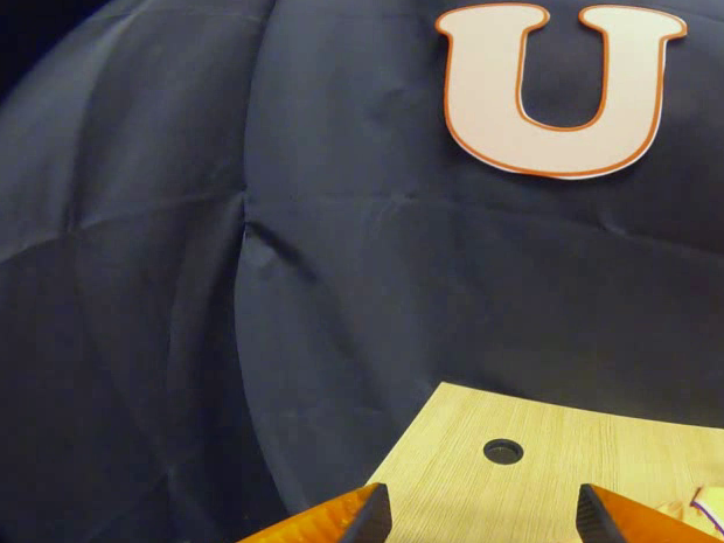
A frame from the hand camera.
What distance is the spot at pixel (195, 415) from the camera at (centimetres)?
52.2 cm.

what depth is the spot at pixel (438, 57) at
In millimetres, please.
Roughly 466 mm.

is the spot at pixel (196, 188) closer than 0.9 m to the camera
Yes

